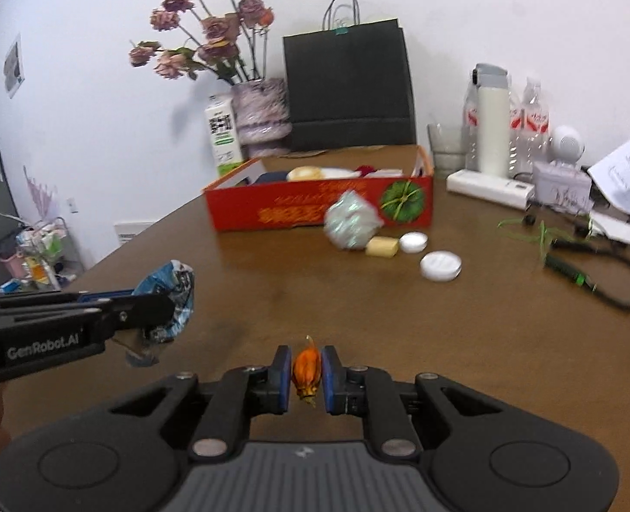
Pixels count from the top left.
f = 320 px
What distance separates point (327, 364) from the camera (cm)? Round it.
Close to 11 cm.
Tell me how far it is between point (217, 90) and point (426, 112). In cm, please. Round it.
The distance is about 55 cm.
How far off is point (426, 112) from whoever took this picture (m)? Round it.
About 0.63 m.
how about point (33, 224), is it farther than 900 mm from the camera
yes
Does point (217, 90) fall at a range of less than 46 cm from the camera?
no
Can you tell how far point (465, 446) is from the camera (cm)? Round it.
Approximately 5 cm.
